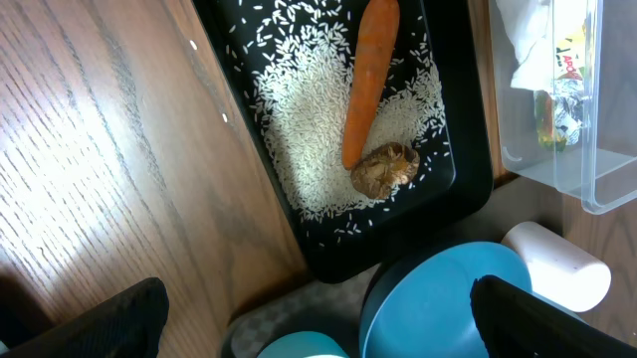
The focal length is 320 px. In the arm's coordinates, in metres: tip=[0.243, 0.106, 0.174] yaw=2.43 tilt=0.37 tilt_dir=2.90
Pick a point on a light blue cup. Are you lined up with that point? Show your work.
Light blue cup: at (300, 342)
Going straight down, the gripper lands at: (245, 158)
Error right in the image ≈ 0.037 m
Error up in the image ≈ -0.174 m
Image right, in the arm's axes = (cos(yaw), sin(yaw)) = (cos(2.43), sin(2.43)) = (-0.757, 0.653)
Image up, in the arm's axes = (-sin(yaw), cos(yaw)) = (-0.653, -0.757)
Move = error right × image right + error up × image up = 0.037 × (-0.757, 0.653) + (-0.174) × (-0.653, -0.757) = (0.086, 0.156) m
New position = tip + move = (0.243, 0.106) + (0.086, 0.156) = (0.329, 0.262) m
Distance to move = √(0.086² + 0.156²) = 0.178 m
Lined up (within 0.02 m)? 0.178 ≥ 0.02, so no
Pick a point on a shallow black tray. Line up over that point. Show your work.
Shallow black tray: at (450, 195)
Going straight down, the gripper lands at: (245, 158)
Error right in the image ≈ 0.200 m
Error up in the image ≈ -0.050 m
Image right, in the arm's axes = (cos(yaw), sin(yaw)) = (cos(2.43), sin(2.43)) = (-0.757, 0.653)
Image up, in the arm's axes = (-sin(yaw), cos(yaw)) = (-0.653, -0.757)
Move = error right × image right + error up × image up = 0.200 × (-0.757, 0.653) + (-0.050) × (-0.653, -0.757) = (-0.119, 0.168) m
New position = tip + move = (0.243, 0.106) + (-0.119, 0.168) = (0.124, 0.274) m
Distance to move = √((-0.119)² + 0.168²) = 0.206 m
Lined up before the move (within 0.02 m)? 0.206 ≥ 0.02, so no
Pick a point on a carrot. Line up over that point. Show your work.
Carrot: at (381, 16)
Going straight down, the gripper lands at: (245, 158)
Error right in the image ≈ 0.099 m
Error up in the image ≈ 0.107 m
Image right, in the arm's axes = (cos(yaw), sin(yaw)) = (cos(2.43), sin(2.43)) = (-0.757, 0.653)
Image up, in the arm's axes = (-sin(yaw), cos(yaw)) = (-0.653, -0.757)
Move = error right × image right + error up × image up = 0.099 × (-0.757, 0.653) + 0.107 × (-0.653, -0.757) = (-0.145, -0.016) m
New position = tip + move = (0.243, 0.106) + (-0.145, -0.016) = (0.098, 0.090) m
Distance to move = √((-0.145)² + (-0.016)²) = 0.146 m
Lined up before the move (within 0.02 m)? 0.146 ≥ 0.02, so no
